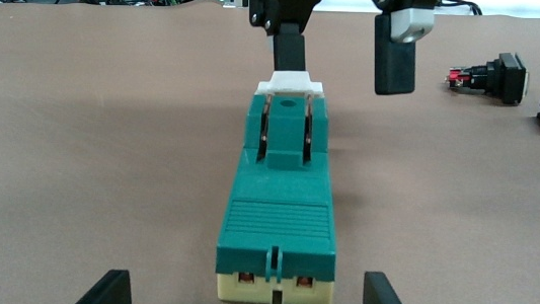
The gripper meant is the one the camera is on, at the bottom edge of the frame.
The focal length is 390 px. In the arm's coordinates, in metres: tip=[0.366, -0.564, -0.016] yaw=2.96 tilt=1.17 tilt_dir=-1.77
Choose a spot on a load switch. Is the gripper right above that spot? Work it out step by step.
Load switch: pixel (279, 202)
Going straight down, the gripper lands at: (248, 292)
Gap right in the image ≈ 0.013 m
Gap up in the image ≈ 0.018 m
Image right, in the arm's axes = (cos(yaw), sin(yaw)) = (cos(2.96), sin(2.96)) = (-0.984, 0.181)
Image up, in the arm's axes = (-sin(yaw), cos(yaw)) = (-0.181, -0.984)
Move = gap right · image right + gap up · image up = 0.013 · (-0.984, 0.181) + 0.018 · (-0.181, -0.984) = (-0.016, -0.015) m
New position = tip + move = (0.366, -0.564) + (-0.016, -0.015) = (0.350, -0.579) m
Length of the move = √((-0.016)² + (-0.015)²) = 0.022 m
Lined up (within 0.02 m)? 0.022 ≥ 0.02, so no
